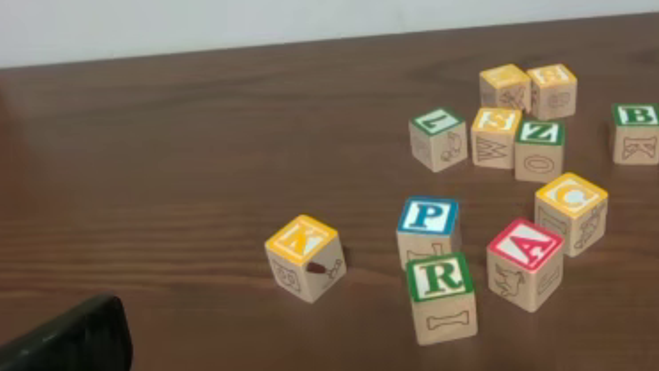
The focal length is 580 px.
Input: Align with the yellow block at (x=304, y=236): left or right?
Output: Left.
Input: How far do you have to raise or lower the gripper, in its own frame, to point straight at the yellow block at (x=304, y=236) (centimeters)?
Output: 12.1 cm down.
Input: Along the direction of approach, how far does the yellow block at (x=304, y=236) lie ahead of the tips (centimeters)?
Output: 18.4 cm.
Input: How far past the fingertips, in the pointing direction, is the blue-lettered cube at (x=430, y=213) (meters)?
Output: 0.194 m.
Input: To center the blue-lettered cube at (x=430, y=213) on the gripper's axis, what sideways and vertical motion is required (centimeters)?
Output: 1.6 cm right; 11.2 cm down.
